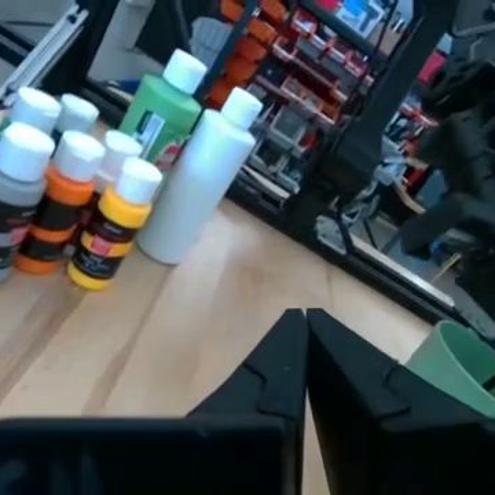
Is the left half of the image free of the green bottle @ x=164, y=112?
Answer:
No.
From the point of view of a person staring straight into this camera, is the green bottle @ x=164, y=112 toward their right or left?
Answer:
Right.
